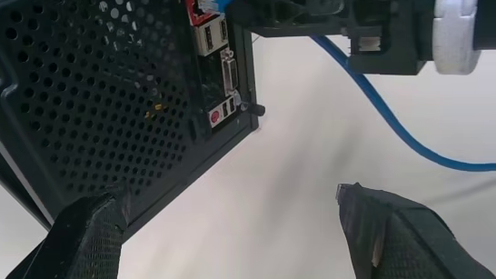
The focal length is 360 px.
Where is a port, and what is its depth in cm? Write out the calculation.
Location: (210, 40)
Edges: (205, 23), (217, 48)
Span in pixels = √((217 - 205)² + (48 - 23)²) = 28 px
Actual span ≈ 2.0 cm
Distance from the camera = focal length · actual span / span in pixels = 360 · 2.0 / 28 = 25.7 cm
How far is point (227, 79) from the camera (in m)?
0.271
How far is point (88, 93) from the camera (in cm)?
19.1
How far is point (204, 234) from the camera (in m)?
0.250
